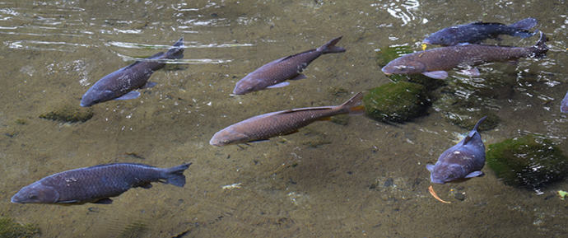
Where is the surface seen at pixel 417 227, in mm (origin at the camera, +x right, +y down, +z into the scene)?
(1226, 996, 3152)

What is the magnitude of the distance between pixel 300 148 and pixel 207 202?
1160mm

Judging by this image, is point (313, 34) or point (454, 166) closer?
point (454, 166)

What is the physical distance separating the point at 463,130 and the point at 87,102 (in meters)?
4.29

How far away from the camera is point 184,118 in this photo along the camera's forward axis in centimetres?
430

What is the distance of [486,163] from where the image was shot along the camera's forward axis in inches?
137

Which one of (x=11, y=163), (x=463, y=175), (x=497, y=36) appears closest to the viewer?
(x=463, y=175)

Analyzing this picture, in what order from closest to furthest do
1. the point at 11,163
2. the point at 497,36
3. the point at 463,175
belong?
the point at 463,175 → the point at 11,163 → the point at 497,36

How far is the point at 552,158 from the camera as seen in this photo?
11.5 feet

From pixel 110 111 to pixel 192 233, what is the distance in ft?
7.22

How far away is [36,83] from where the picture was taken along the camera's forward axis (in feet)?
16.0

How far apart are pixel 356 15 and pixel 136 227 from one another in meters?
4.60

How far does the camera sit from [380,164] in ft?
12.0

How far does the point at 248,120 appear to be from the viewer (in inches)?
138

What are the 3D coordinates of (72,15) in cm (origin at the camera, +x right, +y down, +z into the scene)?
(-386, -190, 629)

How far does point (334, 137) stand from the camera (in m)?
3.94

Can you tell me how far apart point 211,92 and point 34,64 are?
2.94 meters

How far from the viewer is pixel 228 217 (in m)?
3.29

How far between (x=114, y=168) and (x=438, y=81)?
156 inches

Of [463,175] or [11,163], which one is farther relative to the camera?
[11,163]

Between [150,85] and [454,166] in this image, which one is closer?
[454,166]

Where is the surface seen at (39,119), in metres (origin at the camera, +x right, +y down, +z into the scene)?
(-3.10, 0.01, 4.35)

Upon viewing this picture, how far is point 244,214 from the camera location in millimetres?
3314
